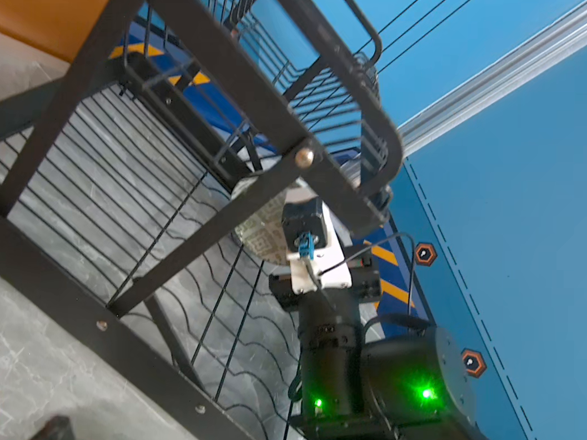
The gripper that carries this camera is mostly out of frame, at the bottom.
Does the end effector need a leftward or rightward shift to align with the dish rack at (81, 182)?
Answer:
left
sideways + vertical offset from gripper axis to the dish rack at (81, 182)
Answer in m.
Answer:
left by 0.176 m / down by 0.043 m
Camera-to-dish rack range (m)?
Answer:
roughly 0.367 m
